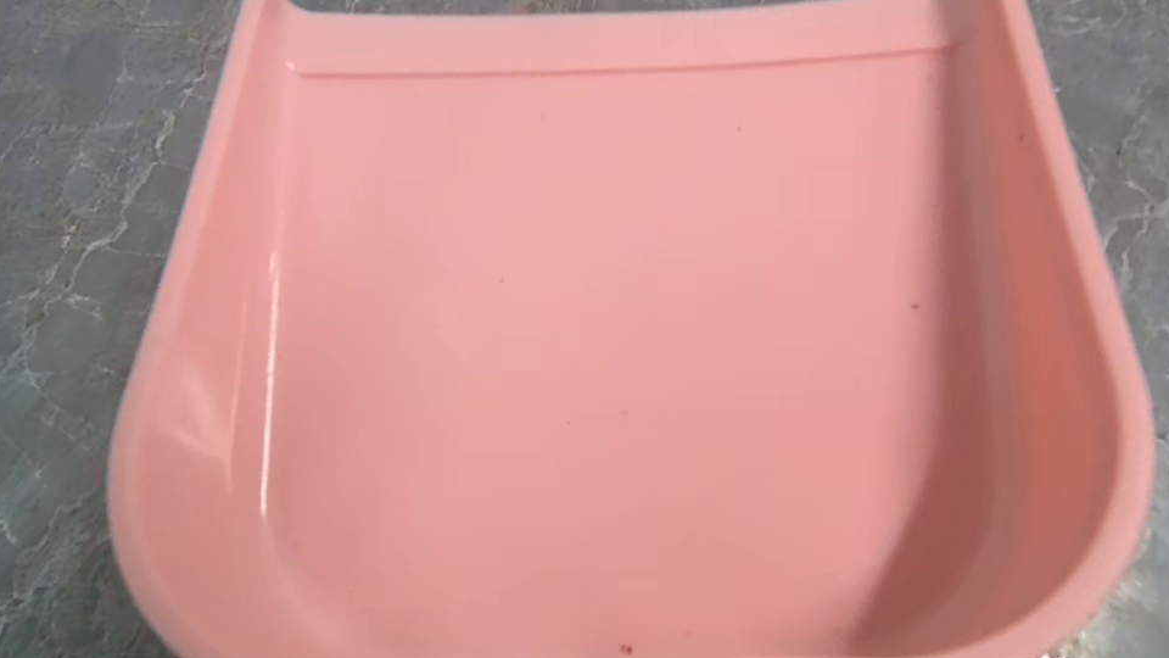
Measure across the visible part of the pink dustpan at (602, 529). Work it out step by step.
True size ≈ 12.7 cm
Edge pixels: (118, 554), (1145, 503)
Size in pixels = sqrt((1145 - 118)^2 + (554 - 503)^2) = 1028 px
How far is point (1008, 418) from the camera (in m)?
0.130
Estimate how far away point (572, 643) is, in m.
0.124
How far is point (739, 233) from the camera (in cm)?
14.6
